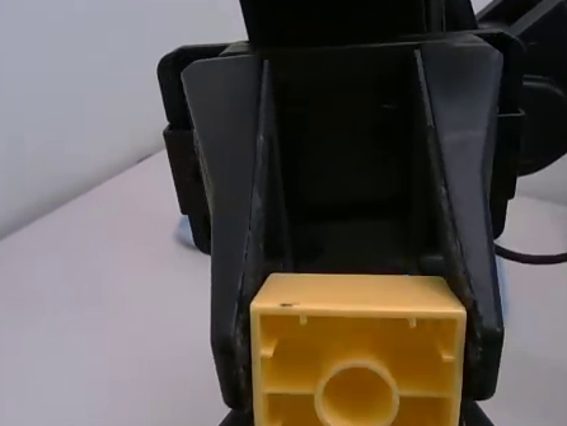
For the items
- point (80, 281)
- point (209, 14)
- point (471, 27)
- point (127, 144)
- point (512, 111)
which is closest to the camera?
point (512, 111)

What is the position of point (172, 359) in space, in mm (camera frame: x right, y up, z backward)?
(-89, -118, -407)

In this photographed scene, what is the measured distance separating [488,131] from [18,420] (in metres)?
0.362

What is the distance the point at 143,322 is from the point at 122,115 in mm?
366

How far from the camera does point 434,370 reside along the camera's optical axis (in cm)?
6.9

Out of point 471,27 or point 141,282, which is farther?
point 141,282

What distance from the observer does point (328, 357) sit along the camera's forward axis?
0.071 m

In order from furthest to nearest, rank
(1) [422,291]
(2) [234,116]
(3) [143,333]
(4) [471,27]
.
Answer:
(3) [143,333]
(4) [471,27]
(2) [234,116]
(1) [422,291]

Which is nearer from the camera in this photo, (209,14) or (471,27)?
(471,27)

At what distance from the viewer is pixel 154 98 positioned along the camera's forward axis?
2.551 ft

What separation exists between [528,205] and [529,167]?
70.3cm

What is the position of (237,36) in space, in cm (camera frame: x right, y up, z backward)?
(-8.8, 34.5, -100.8)

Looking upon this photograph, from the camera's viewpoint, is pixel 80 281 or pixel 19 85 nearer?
pixel 80 281

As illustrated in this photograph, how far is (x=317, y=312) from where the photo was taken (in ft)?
0.230

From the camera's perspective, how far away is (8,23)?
518 mm

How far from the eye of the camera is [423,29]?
0.140m

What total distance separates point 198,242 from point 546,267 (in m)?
0.605

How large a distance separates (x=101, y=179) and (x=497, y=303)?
0.693 m

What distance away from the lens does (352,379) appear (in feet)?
0.236

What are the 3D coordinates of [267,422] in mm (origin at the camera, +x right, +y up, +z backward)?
(-2, -30, -70)

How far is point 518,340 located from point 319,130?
0.442 m

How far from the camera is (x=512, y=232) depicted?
28.33 inches

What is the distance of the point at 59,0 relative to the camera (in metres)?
0.569
